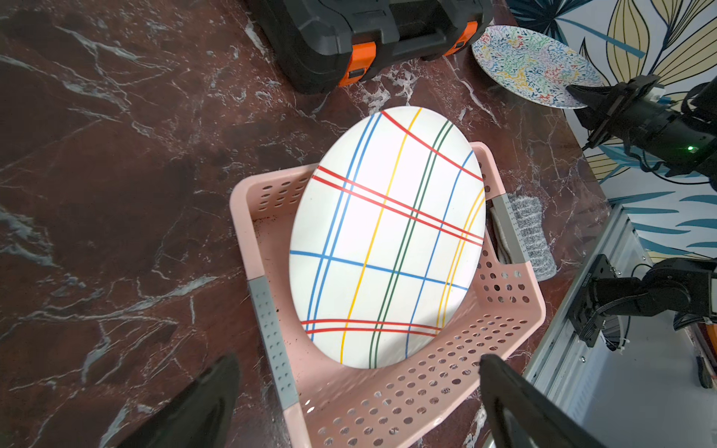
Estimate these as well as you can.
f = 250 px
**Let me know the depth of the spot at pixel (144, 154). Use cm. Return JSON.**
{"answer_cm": 22.4}

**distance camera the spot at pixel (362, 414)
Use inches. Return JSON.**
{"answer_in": 8.9}

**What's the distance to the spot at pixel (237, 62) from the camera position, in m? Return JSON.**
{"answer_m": 0.279}

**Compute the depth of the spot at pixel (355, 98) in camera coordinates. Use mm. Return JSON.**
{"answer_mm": 342}

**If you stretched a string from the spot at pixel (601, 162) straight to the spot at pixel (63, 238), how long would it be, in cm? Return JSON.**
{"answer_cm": 97.0}

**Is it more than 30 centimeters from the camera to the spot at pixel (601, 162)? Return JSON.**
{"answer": true}

